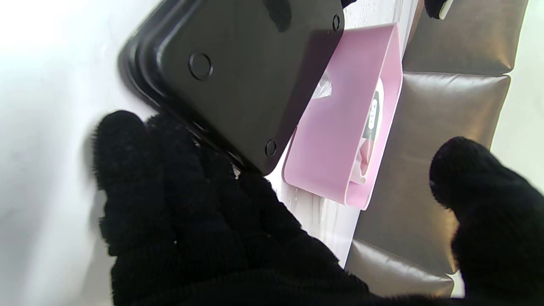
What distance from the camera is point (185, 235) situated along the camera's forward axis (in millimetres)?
66

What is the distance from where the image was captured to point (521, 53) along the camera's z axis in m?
0.418

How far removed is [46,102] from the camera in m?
0.082

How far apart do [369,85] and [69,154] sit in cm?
19.3

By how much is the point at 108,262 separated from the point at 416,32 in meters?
0.688

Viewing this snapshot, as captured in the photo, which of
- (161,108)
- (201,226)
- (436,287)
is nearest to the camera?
(201,226)

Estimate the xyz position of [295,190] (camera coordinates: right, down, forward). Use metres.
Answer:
(0.026, 0.039, 0.245)

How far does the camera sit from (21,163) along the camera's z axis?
80mm

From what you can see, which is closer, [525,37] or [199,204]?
[199,204]

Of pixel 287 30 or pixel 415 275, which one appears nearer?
pixel 287 30

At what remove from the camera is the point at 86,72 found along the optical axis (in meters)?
0.089

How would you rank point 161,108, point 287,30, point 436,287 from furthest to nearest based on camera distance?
point 436,287
point 287,30
point 161,108

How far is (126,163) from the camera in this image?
0.217 feet

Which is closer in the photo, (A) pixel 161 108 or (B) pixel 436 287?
(A) pixel 161 108

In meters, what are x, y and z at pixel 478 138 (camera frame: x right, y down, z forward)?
(0.382, -0.029, 0.422)

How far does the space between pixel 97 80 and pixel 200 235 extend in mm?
77

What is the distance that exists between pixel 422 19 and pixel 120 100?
0.675m

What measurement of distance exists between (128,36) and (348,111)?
156mm

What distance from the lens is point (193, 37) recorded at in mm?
84

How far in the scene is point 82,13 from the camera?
8.4cm

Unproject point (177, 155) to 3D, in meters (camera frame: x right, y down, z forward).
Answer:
(-0.032, 0.001, 0.080)

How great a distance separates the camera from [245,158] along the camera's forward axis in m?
0.118

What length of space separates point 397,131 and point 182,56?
1.715ft
